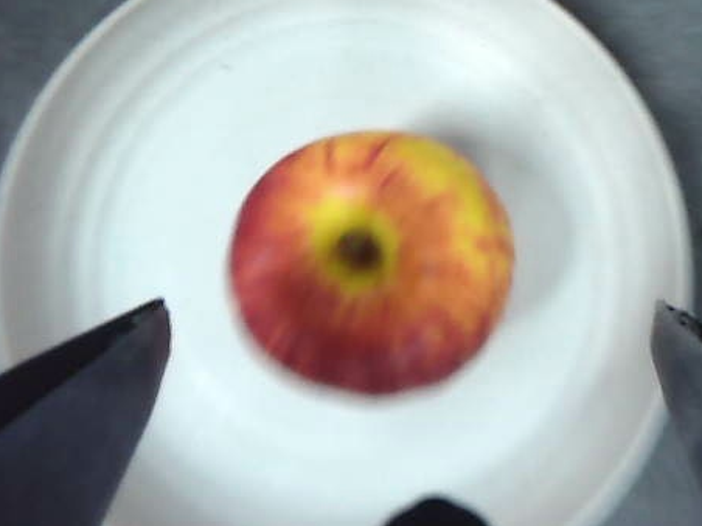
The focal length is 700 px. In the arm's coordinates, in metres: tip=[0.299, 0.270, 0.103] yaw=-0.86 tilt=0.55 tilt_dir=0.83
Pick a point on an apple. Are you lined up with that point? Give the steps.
Apple: at (370, 261)
Where the gripper would land: (431, 317)
Gap right in the picture: about -0.014 m
Gap up in the picture: about 0.012 m
Picture right, in the arm's axes = (cos(yaw), sin(yaw)) = (cos(-0.86), sin(-0.86)) = (0.652, -0.758)
Picture up, in the arm's axes = (-sin(yaw), cos(yaw)) = (0.758, 0.652)
Move = gap right * picture right + gap up * picture up = -0.014 * (0.652, -0.758) + 0.012 * (0.758, 0.652) = (0.000, 0.018) m
New position = tip + move = (0.299, 0.270) + (0.000, 0.018) = (0.299, 0.288) m
Distance to move = sqrt(0.000^2 + 0.018^2) = 0.018 m
Lined up (within 0.02 m)? 0.018 < 0.02, so yes
